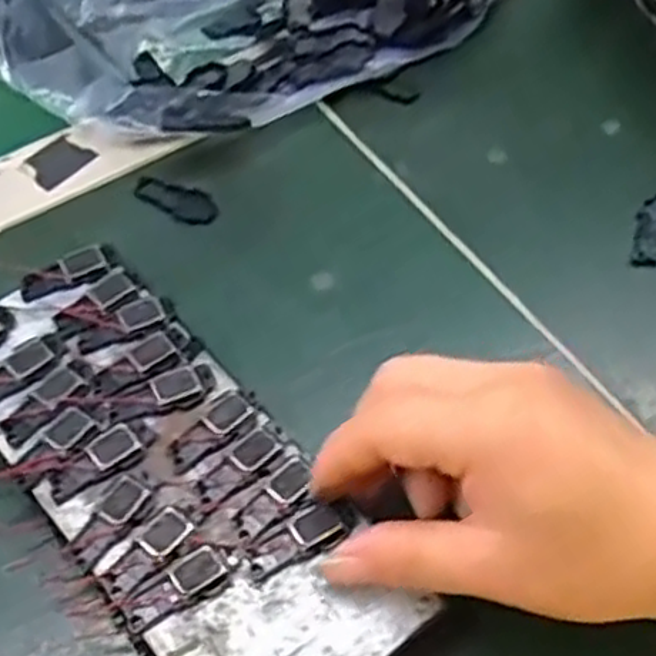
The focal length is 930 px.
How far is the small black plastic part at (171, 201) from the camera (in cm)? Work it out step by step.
Edges: (135, 187), (219, 215)
Real span ≈ 3.8 cm
Apparent span = √((219 - 135)² + (215 - 187)²) = 89 px
Distance = focal length × real span / apparent span = 930 × 3.8 / 89 = 39.7 cm
